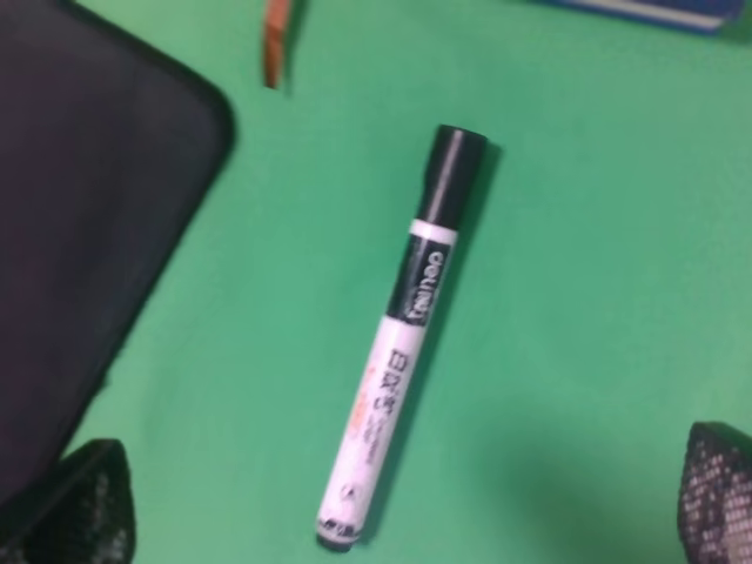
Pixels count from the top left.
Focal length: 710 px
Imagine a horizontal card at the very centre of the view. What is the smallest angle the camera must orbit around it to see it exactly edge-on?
Around 83°
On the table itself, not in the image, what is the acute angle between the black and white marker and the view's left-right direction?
Around 73°
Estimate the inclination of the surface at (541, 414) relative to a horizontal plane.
Around 0°
